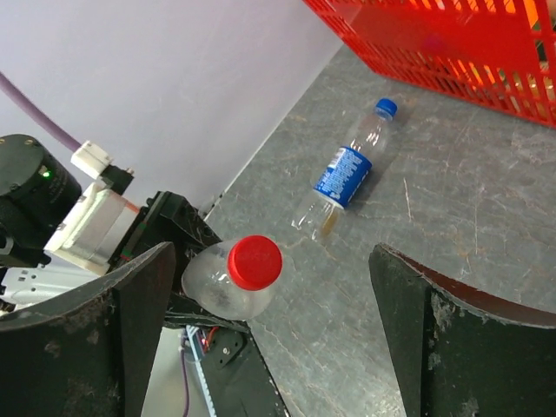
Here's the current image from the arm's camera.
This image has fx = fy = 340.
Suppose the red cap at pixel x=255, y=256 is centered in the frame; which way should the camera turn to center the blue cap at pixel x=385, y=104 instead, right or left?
right

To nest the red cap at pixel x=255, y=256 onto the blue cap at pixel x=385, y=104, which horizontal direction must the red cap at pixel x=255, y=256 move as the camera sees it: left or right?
right

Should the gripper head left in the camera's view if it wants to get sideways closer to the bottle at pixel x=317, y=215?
no

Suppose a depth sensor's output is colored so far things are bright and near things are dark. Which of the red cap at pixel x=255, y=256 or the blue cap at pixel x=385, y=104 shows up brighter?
the blue cap

